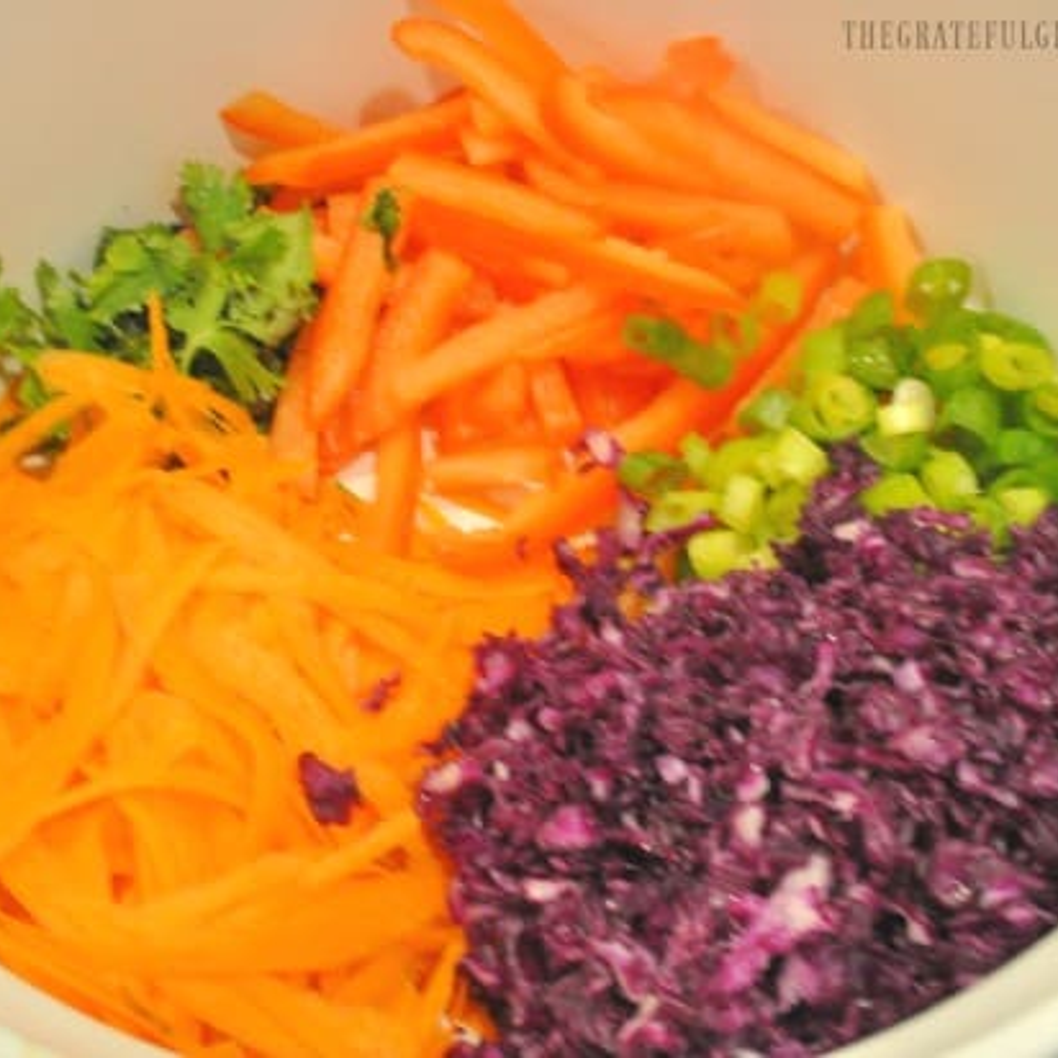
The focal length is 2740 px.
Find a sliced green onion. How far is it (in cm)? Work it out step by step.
Pixel: (679, 350)
Edge pixels: (625, 322), (733, 376)
Size in the image = sqrt((733 - 625)^2 + (376 - 322)^2) = 121 px
Real size: about 1.9 cm
Distance = focal length * real size / size in the image = 2740 * 1.9 / 121 = 43.0 cm
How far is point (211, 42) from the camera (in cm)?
44.3
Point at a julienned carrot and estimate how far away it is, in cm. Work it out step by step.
Pixel: (633, 432)
Edge pixels: (473, 566), (833, 273)
Size in the image = sqrt((833 - 473)^2 + (566 - 273)^2) = 464 px
Real size: about 7.3 cm
Distance = focal length * real size / size in the image = 2740 * 7.3 / 464 = 43.1 cm
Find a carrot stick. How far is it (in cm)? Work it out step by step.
Pixel: (381, 407)
Edge pixels: (378, 545), (432, 250)
Size in the image = sqrt((432 - 378)^2 + (545 - 250)^2) = 300 px
Real size: about 4.8 cm
Distance = focal length * real size / size in the image = 2740 * 4.8 / 300 = 43.8 cm
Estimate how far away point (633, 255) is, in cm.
42.5
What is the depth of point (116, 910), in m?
0.380
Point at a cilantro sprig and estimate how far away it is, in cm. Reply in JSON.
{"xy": [196, 286], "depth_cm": 44.2}
